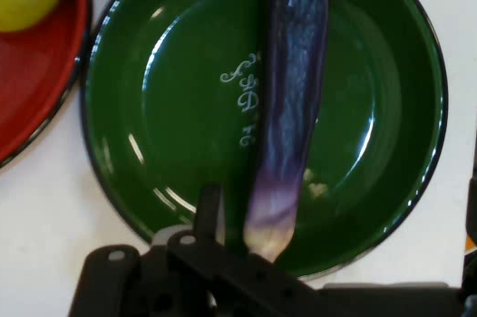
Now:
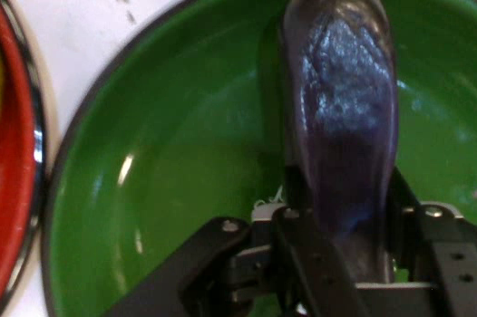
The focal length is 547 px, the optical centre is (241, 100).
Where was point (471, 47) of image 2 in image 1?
out of view
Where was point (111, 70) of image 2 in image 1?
out of view
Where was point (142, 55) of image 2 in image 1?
out of view
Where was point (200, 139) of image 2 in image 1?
[190, 32]
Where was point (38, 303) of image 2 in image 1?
[72, 128]
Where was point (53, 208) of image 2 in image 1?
[93, 56]
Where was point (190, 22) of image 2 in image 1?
out of view
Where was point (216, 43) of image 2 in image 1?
out of view
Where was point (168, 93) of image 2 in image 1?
out of view
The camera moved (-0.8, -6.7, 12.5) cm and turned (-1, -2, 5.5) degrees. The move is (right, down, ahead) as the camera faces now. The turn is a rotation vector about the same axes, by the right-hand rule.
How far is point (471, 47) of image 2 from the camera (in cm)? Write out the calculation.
In image 1: out of view, so can't triangulate
Depth ≈ 22.8 cm
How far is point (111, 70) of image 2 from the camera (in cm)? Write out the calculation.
In image 1: out of view, so can't triangulate
Depth ≈ 21.2 cm
